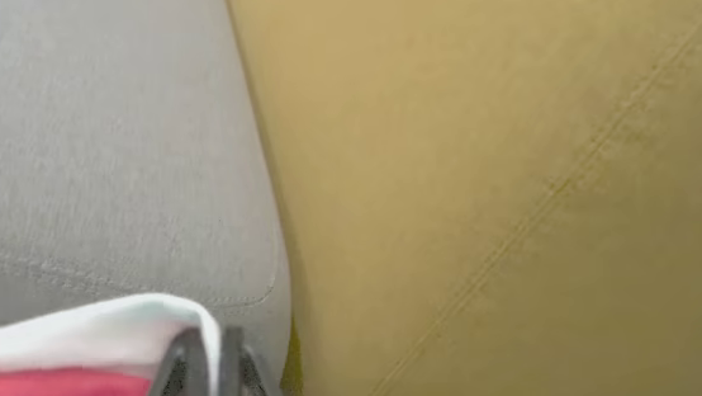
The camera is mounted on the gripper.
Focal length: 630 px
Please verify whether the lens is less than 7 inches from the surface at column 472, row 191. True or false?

False

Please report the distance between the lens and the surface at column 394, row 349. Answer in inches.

Around 17.2 inches.

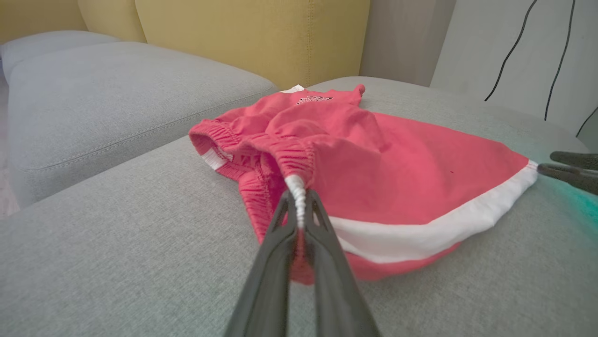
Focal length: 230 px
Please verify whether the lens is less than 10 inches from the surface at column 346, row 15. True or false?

False

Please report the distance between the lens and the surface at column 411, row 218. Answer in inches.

Around 6.8 inches.

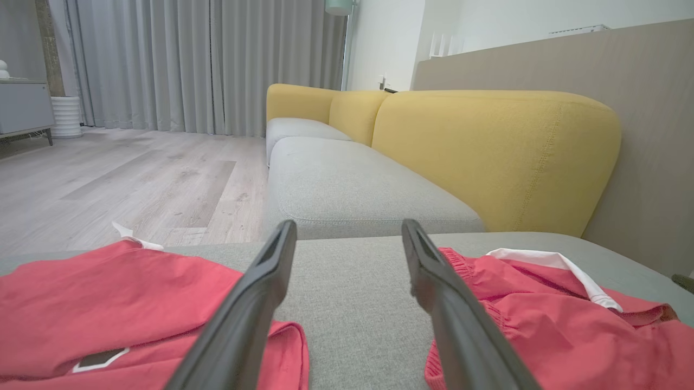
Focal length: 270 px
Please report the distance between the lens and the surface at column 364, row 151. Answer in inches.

Around 49.7 inches.

